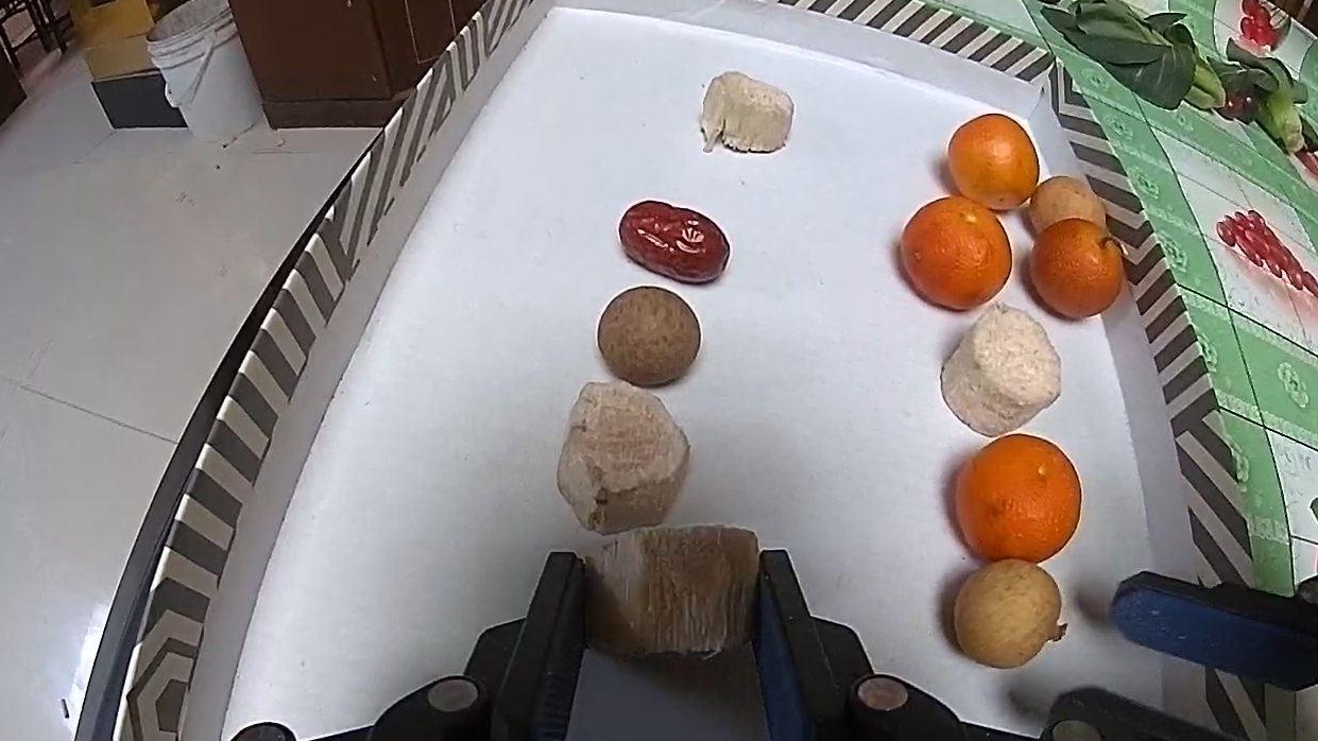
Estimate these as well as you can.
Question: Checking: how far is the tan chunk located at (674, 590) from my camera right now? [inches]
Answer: 4.1

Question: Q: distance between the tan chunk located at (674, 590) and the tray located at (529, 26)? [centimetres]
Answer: 21.8

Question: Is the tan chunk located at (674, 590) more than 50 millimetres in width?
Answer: No

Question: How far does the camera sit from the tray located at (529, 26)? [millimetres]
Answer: 220

